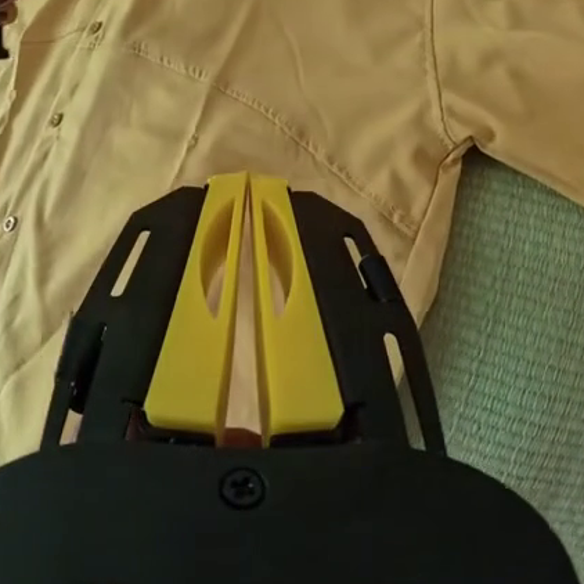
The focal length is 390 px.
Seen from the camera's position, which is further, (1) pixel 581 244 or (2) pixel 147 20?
(2) pixel 147 20

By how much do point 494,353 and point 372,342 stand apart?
13.7 centimetres

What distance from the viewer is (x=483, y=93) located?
0.564ft

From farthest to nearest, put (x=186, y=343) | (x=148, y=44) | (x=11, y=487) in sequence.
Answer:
(x=148, y=44), (x=186, y=343), (x=11, y=487)

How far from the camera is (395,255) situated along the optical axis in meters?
0.19

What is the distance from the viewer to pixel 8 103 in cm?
28.3

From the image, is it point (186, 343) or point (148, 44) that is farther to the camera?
point (148, 44)

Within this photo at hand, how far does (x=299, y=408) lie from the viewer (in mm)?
68

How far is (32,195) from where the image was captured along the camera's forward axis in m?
0.26

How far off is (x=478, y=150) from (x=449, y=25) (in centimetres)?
7.5

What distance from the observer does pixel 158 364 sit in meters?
0.07

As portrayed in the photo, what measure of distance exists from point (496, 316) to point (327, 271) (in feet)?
0.45

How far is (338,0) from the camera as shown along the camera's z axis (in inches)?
8.02

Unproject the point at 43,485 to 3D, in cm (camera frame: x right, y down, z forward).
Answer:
(-3.4, 3.0, 4.7)

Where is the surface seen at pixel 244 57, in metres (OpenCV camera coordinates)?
(-0.029, -0.151, 0.220)

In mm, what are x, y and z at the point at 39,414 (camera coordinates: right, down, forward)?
(-171, 97, 235)

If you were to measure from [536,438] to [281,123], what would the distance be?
221 mm

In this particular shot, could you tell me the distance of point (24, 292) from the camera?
9.78 inches

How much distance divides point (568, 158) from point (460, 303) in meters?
0.09

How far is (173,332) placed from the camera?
75mm

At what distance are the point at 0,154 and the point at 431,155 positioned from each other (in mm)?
364

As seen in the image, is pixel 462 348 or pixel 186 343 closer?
pixel 186 343

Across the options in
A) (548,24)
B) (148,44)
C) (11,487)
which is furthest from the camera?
(148,44)
